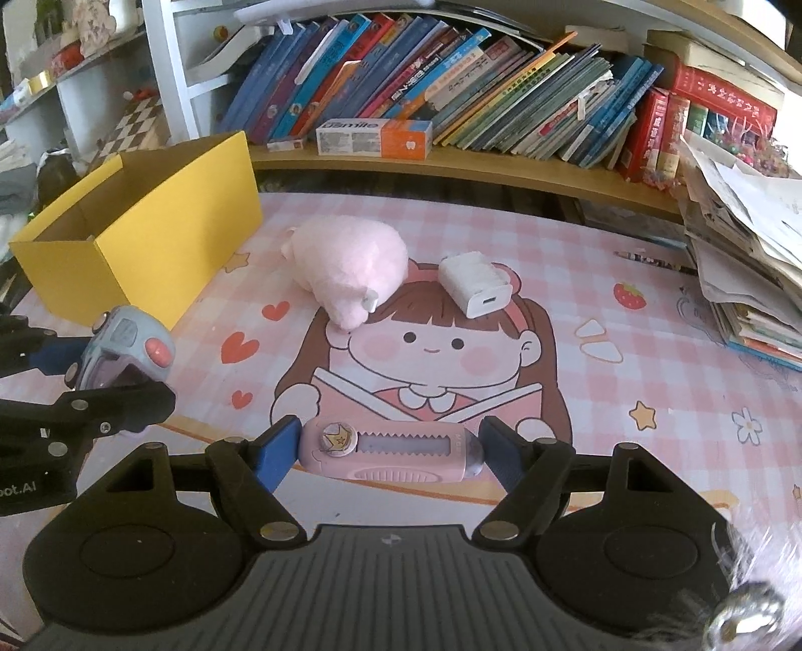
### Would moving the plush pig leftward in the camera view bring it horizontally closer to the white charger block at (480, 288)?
no

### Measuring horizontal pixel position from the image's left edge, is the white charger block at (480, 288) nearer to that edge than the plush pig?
no

